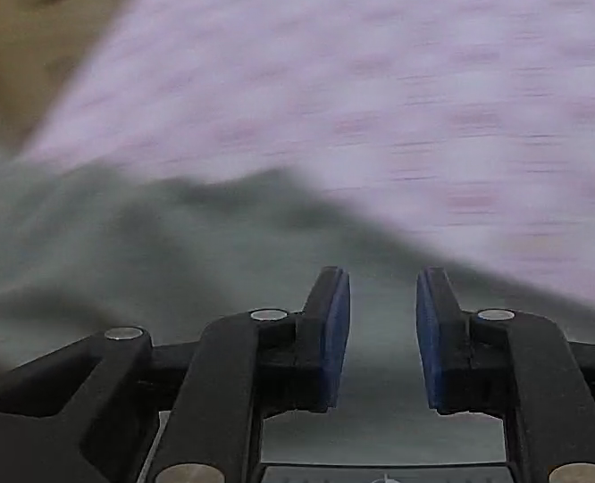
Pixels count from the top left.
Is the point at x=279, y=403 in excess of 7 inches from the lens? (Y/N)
N

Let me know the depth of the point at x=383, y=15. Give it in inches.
~20.3 inches

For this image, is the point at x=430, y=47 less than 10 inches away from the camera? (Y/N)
N

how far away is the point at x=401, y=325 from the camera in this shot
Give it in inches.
~10.5 inches

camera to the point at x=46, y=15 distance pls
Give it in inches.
~44.1 inches

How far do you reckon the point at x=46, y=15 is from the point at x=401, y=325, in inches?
~42.8 inches

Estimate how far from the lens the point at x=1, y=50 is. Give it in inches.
~47.5 inches

